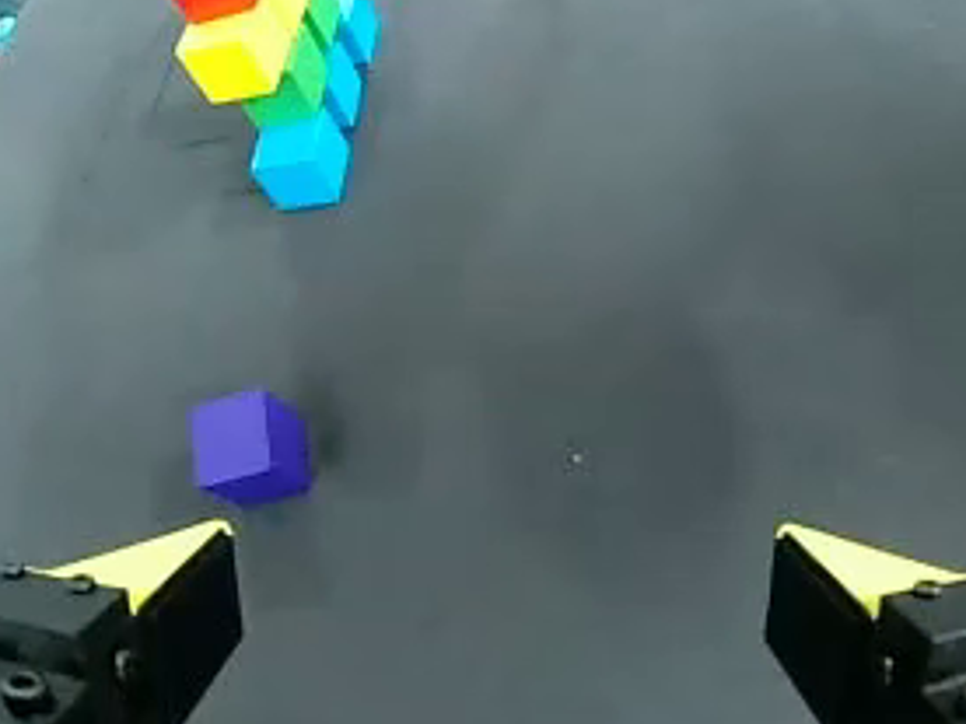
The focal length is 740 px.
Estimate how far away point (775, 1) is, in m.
0.32
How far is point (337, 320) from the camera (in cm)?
28.3
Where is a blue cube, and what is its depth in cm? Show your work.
Location: (299, 162)
Edges: (301, 120), (301, 208)
Apparent size = 208 − 120 = 88 px
True size ≈ 3.8 cm
Depth = focal length × true size / apparent size = 740 × 3.8 / 88 = 32.0 cm
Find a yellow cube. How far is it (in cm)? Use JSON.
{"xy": [236, 57], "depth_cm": 25.2}
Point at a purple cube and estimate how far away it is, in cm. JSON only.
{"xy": [250, 442], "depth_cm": 23.0}
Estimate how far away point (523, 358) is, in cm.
25.9
